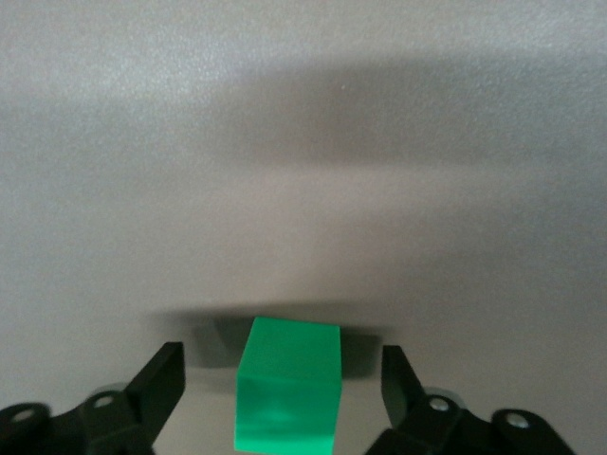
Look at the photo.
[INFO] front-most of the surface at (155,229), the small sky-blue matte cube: Not in frame.
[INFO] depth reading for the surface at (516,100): 11.8 centimeters.
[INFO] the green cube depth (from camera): 12.0 centimeters.
